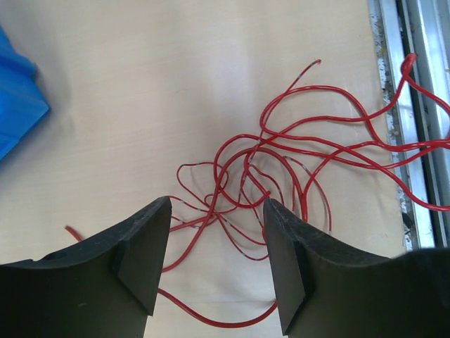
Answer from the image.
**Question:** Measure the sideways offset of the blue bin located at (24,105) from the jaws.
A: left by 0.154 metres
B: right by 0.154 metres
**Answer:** A: left by 0.154 metres

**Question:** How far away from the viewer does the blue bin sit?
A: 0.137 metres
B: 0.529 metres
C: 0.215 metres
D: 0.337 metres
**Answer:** C: 0.215 metres

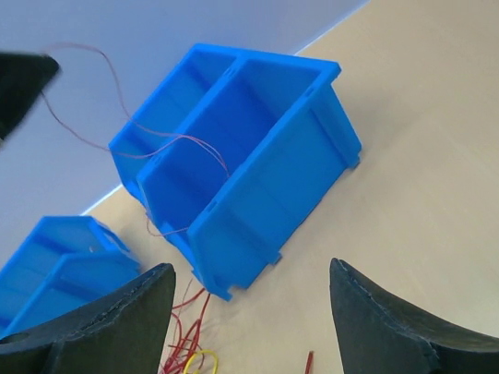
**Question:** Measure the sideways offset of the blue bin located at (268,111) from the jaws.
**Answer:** right by 0.014 metres

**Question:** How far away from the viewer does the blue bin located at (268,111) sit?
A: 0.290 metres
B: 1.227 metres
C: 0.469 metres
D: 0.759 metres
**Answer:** C: 0.469 metres

